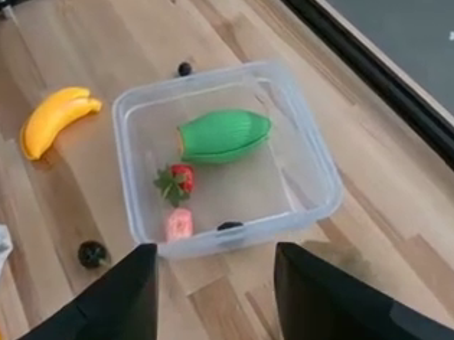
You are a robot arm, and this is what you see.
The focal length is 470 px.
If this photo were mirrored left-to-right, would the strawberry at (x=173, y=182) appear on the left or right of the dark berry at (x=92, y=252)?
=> left
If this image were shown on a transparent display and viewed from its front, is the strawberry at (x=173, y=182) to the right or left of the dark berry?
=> right
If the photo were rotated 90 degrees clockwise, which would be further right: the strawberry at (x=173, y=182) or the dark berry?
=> the strawberry
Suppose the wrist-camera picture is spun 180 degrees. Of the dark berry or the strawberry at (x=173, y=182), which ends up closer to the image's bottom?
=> the strawberry
